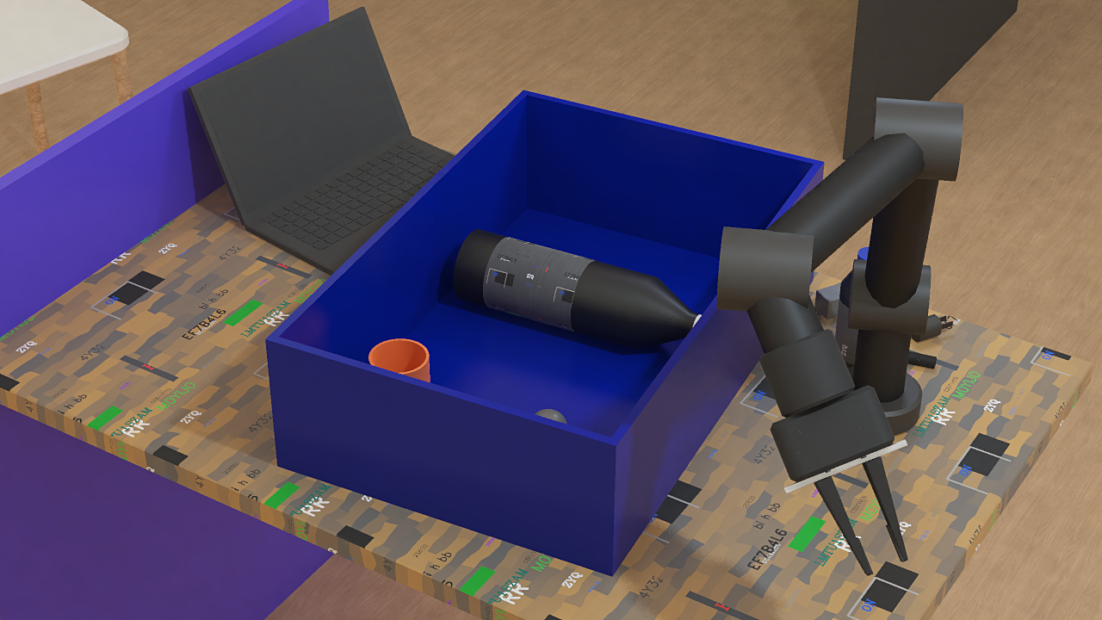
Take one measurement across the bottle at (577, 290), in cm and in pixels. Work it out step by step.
Physical span ~ 8.5 cm
Endpoints: (567, 328), (587, 258)
Apparent span = sqrt((587 - 567)**2 + (328 - 258)**2) = 73 px
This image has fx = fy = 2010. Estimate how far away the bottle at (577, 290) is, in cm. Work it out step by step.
Distance from the camera = focal length * physical span / apparent span = 2010 * 8.5 / 73 = 234.0 cm
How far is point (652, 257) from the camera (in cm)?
252.4
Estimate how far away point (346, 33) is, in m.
2.682
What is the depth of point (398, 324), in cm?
235.1
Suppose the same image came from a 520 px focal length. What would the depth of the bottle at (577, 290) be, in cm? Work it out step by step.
Distance from the camera = focal length * physical span / apparent span = 520 * 8.5 / 73 = 60.5 cm
